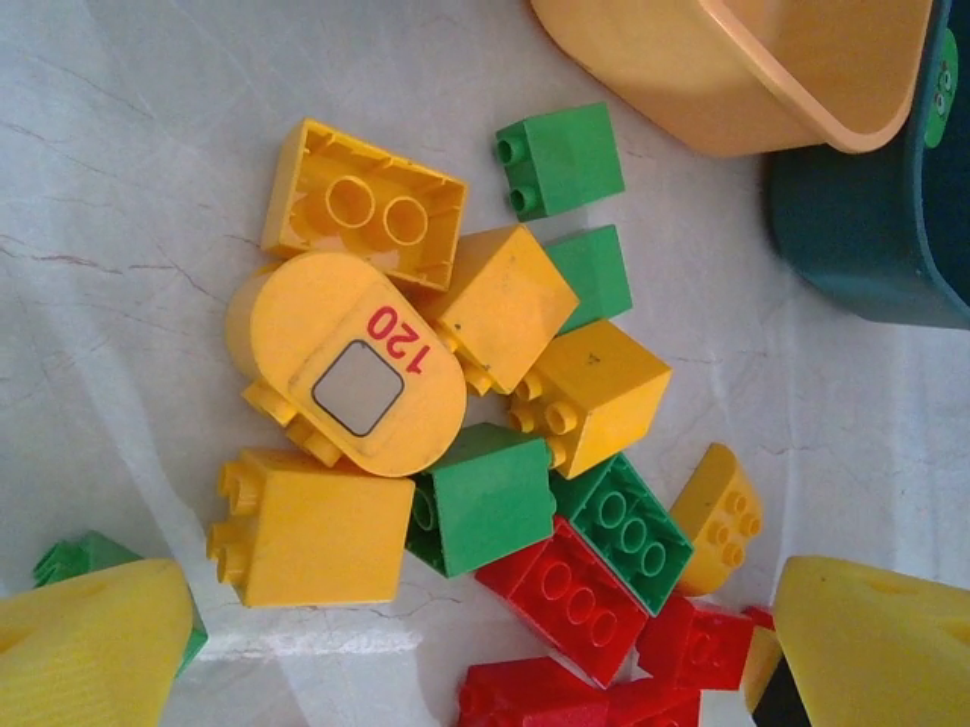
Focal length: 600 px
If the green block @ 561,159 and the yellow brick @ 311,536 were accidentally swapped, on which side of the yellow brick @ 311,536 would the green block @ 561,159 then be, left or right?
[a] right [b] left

[b] left

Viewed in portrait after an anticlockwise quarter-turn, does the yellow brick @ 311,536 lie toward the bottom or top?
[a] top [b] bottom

[b] bottom

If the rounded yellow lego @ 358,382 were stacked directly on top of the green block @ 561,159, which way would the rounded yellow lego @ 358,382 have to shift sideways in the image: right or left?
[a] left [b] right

[b] right

